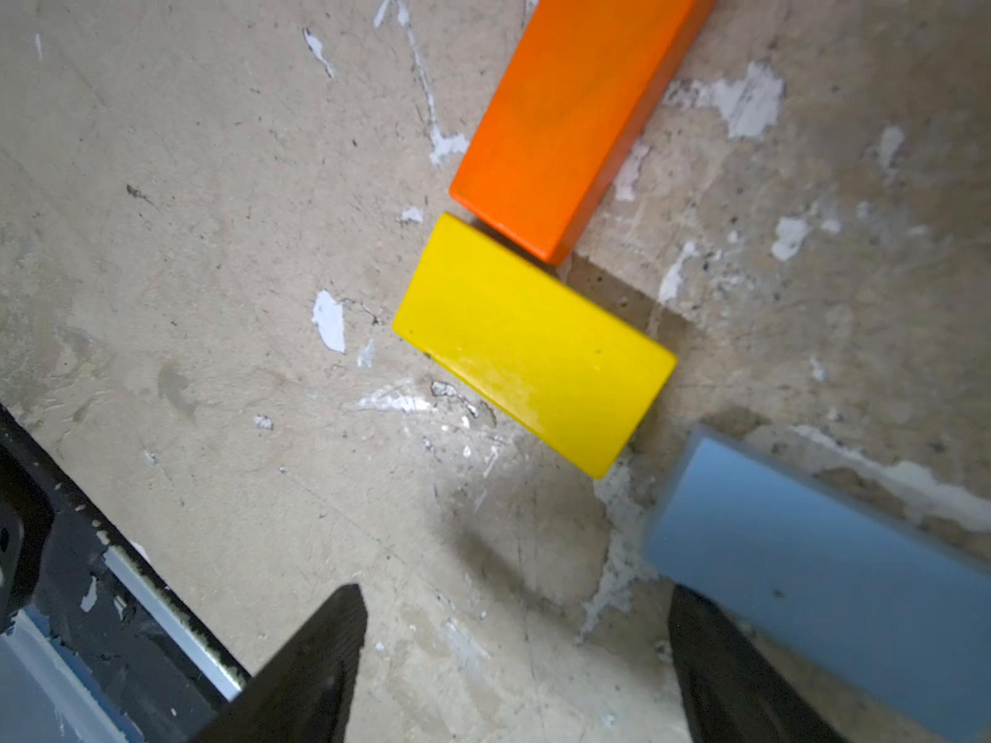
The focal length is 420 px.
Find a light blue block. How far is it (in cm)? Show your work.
Position in the image: (847, 579)
Endpoints: (804, 656), (885, 516)
Size in the image = √((885 - 804)² + (656 - 516)²) = 162 px
True size ≈ 2.9 cm
Distance from the camera = focal length · true size / size in the image = 420 · 2.9 / 162 = 7.5 cm
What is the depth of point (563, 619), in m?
0.111
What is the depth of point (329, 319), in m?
0.127
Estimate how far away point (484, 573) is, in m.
0.118
